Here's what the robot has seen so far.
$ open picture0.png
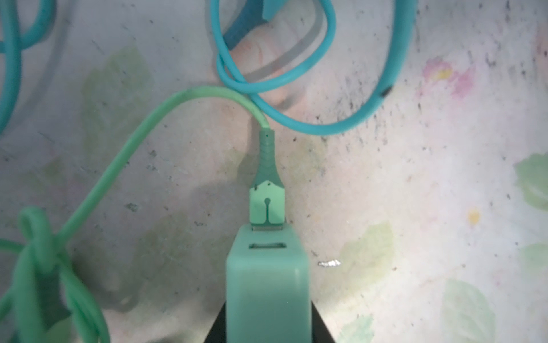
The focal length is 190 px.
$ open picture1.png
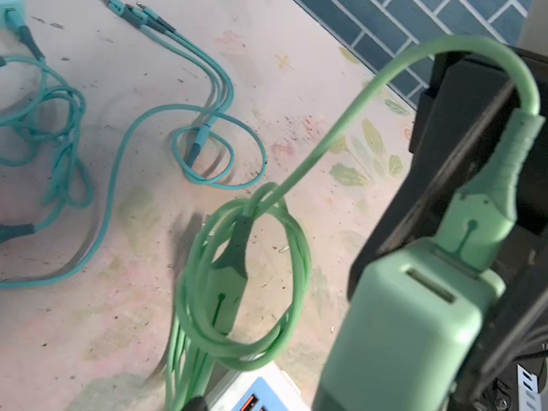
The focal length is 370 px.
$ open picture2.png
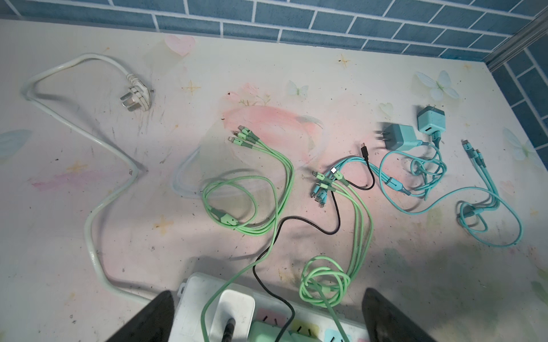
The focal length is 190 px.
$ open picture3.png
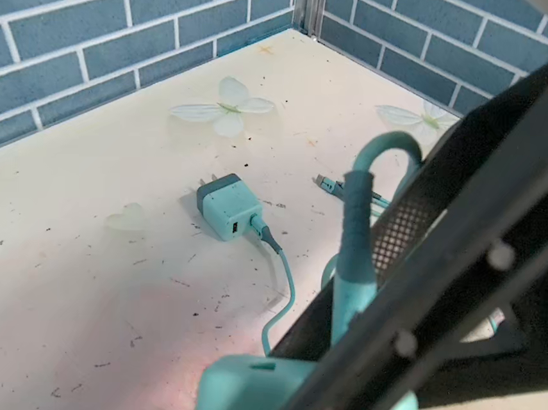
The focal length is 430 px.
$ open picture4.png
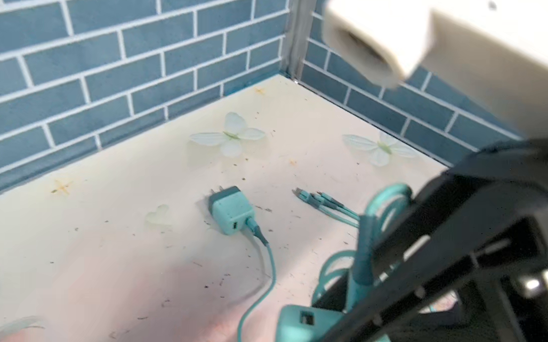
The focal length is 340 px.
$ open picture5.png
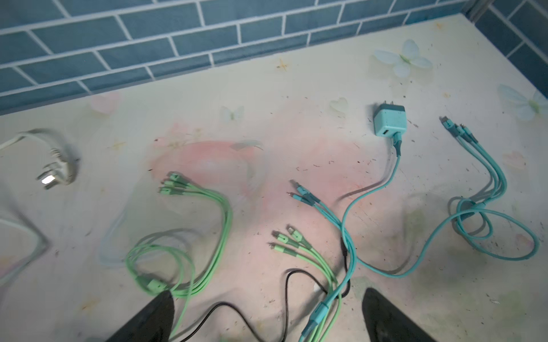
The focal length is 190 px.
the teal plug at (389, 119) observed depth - 310 mm
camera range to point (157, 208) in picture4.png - 404 mm
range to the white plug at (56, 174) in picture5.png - 275 mm
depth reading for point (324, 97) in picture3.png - 545 mm
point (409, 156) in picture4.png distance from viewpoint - 566 mm
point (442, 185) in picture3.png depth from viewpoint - 101 mm
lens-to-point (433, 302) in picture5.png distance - 246 mm
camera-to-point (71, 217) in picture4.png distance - 373 mm
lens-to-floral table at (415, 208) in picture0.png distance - 100 mm
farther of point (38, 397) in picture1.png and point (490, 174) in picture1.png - point (38, 397) in picture1.png
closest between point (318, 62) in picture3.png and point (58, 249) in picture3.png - point (58, 249) in picture3.png
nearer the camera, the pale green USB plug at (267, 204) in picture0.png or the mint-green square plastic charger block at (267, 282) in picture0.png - the mint-green square plastic charger block
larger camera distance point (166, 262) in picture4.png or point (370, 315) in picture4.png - point (166, 262) in picture4.png
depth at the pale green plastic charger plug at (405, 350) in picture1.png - 77 mm
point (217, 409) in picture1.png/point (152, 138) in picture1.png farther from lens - point (152, 138) in picture1.png
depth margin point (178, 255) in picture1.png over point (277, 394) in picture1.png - 43 mm
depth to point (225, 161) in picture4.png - 491 mm
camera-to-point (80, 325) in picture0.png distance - 85 mm
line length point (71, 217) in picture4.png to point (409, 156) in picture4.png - 494 mm
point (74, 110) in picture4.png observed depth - 448 mm
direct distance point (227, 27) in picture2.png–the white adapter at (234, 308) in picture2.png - 471 mm
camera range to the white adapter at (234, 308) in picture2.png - 168 mm
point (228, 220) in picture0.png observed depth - 93 mm
